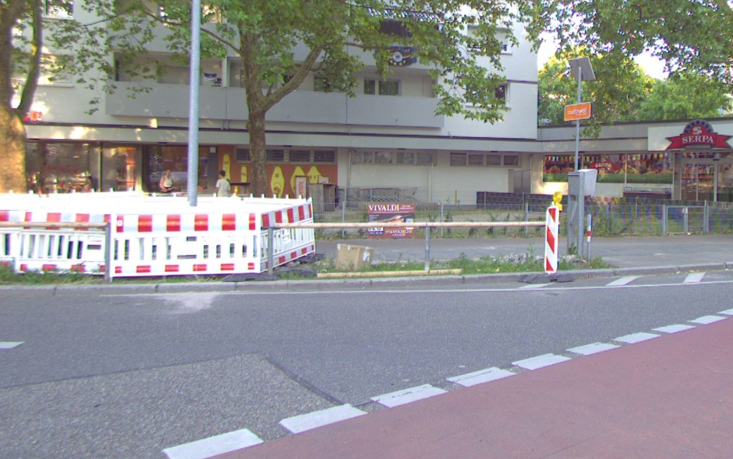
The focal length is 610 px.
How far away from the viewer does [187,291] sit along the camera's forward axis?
29.0 ft

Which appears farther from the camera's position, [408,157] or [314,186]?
[408,157]

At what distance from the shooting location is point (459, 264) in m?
10.6

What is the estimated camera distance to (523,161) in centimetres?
3140

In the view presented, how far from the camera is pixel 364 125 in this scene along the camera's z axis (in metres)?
29.7

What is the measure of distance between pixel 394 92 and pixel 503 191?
8.37 metres

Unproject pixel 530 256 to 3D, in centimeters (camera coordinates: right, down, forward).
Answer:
(293, 47, 1071)

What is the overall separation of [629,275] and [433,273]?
3.38 meters

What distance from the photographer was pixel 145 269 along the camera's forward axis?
373 inches

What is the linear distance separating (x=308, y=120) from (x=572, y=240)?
56.5 feet

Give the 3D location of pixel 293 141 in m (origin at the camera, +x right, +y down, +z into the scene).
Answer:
(-3.16, -3.76, 27.21)

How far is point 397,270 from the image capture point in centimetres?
1002

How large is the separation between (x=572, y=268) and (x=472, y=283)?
213 centimetres

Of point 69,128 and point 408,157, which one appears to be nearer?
point 69,128

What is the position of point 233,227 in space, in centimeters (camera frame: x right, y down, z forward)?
(-199, -4, 956)

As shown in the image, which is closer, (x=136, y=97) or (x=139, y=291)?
(x=139, y=291)

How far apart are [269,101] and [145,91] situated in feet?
24.8

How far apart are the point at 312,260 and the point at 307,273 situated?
138 cm

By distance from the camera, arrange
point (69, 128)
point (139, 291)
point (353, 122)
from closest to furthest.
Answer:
1. point (139, 291)
2. point (69, 128)
3. point (353, 122)

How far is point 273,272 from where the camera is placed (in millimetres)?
9752

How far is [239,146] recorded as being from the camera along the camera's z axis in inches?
1138

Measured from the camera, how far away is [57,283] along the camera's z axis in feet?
29.6

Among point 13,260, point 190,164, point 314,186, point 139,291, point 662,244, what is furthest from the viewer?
point 190,164
